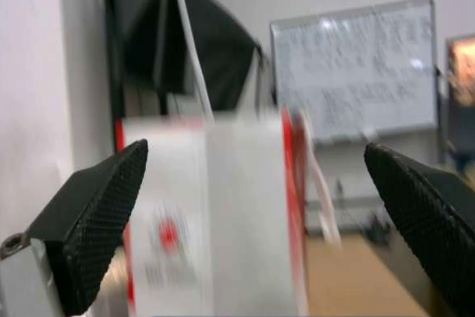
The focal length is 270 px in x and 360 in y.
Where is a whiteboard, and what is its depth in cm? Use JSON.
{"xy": [356, 68], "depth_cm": 242.6}
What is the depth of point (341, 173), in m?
2.793
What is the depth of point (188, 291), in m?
0.292
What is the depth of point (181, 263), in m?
0.293
